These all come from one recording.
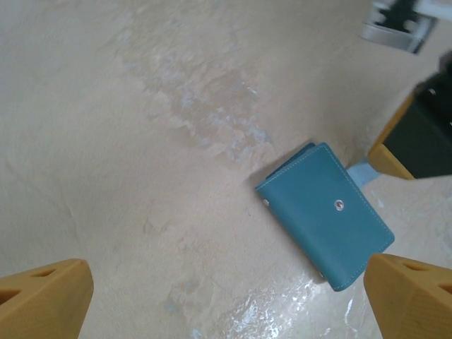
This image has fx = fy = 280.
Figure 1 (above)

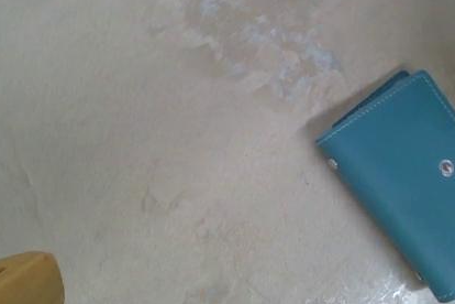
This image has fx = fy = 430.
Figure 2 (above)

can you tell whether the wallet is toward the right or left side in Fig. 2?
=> right
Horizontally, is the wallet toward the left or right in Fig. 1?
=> right
